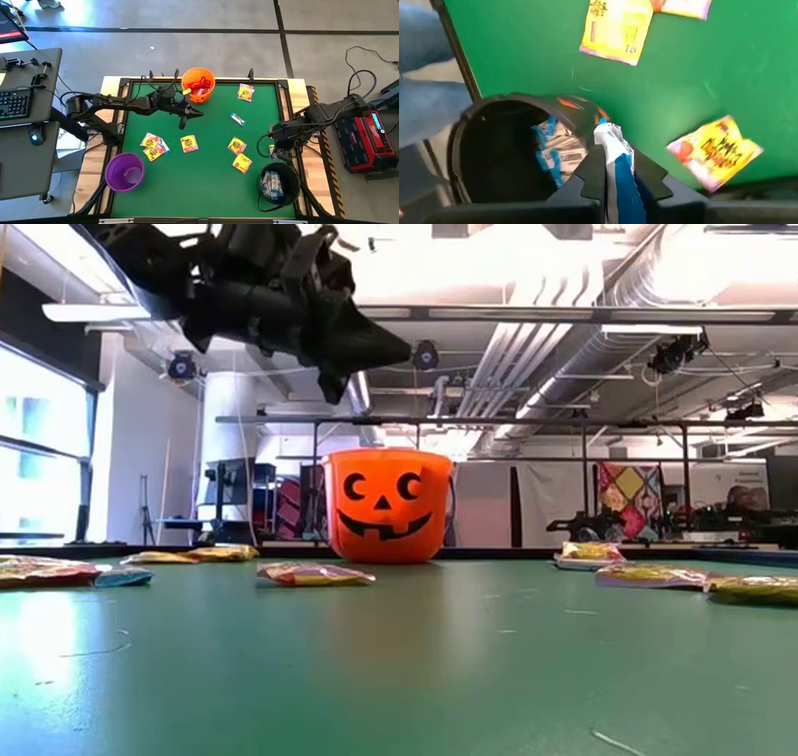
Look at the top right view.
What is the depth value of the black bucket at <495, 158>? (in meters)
0.295 m.
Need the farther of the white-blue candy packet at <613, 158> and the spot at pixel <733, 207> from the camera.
The white-blue candy packet at <613, 158>.
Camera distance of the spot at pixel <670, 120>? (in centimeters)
28.4 cm.
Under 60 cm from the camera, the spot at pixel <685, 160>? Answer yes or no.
Yes.
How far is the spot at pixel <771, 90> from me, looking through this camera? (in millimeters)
246 mm.
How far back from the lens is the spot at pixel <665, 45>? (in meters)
0.271 m.
